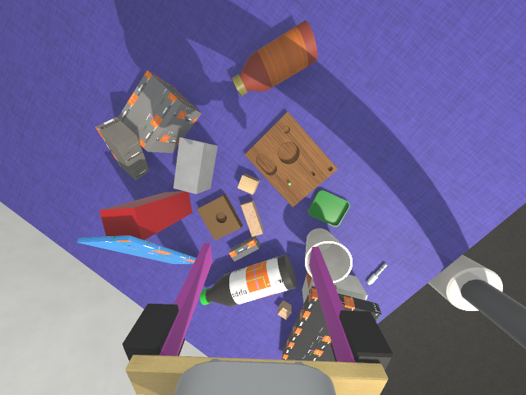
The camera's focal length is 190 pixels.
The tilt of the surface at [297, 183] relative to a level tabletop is 0°.
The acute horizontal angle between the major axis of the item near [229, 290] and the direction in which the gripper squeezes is 25°.
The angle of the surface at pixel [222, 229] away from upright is 90°.
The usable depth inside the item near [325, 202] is 0.8 centimeters.
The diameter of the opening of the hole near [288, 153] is 3.9 centimeters.
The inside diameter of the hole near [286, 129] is 1.3 centimeters.
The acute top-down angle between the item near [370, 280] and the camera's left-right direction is 58°.
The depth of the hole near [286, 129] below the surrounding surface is 0.6 centimeters.
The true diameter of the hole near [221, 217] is 2.3 centimeters.
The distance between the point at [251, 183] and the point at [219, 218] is 10.6 centimeters.
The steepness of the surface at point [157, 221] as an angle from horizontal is 90°.
